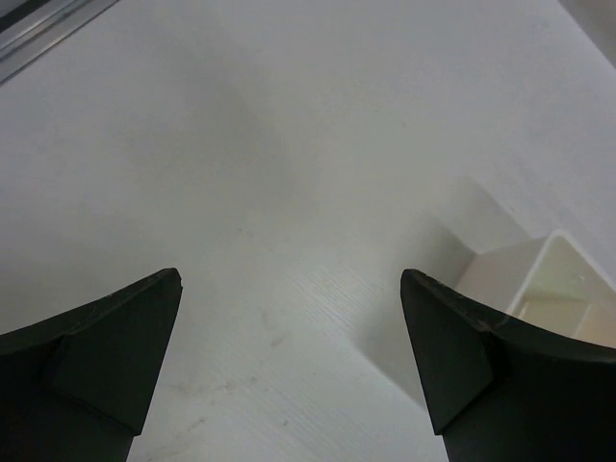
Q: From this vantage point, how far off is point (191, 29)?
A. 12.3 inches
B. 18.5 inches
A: A
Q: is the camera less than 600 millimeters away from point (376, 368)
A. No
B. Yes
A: B
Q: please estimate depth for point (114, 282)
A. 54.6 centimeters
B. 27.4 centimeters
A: B
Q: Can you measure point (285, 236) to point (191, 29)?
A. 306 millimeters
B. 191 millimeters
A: B
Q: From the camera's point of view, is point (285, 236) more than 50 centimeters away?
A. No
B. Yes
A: A
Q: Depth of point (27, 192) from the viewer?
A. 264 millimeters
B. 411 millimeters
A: A
